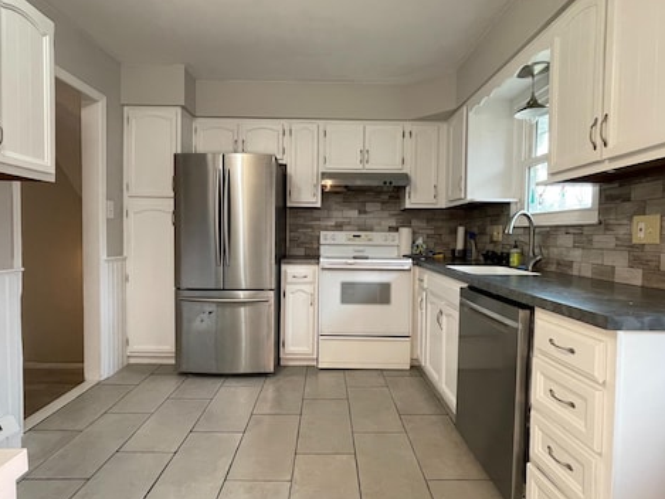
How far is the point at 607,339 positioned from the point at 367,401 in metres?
1.84

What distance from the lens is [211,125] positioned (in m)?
3.58

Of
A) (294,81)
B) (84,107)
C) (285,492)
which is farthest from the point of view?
(294,81)

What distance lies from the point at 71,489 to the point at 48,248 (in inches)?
108

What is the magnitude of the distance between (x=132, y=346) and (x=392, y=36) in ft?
10.2

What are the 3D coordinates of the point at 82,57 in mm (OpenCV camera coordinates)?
(-1699, -1308, 2735)

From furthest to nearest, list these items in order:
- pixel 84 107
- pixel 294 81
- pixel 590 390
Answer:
pixel 294 81 → pixel 84 107 → pixel 590 390

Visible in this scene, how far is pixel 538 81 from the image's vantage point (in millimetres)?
2565

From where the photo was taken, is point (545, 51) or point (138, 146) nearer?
point (545, 51)

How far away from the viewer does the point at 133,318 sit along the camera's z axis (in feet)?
10.9

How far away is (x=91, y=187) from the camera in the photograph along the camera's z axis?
9.72ft

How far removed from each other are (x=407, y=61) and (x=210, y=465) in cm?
300

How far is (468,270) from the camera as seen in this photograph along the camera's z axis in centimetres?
257

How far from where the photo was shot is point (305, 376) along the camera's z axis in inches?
124

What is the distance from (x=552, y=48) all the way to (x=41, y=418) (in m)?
3.40

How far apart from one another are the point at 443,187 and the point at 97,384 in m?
3.18

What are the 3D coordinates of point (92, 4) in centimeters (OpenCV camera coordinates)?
(-143, -146, 240)

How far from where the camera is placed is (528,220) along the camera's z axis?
2.59m

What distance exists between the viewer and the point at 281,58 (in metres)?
3.09

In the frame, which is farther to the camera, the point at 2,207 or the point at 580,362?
the point at 2,207

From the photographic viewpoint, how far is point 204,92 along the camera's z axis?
11.7 ft

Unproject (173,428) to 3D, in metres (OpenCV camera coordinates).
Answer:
(-0.90, 1.02, 2.29)

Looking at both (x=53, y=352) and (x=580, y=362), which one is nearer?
(x=580, y=362)
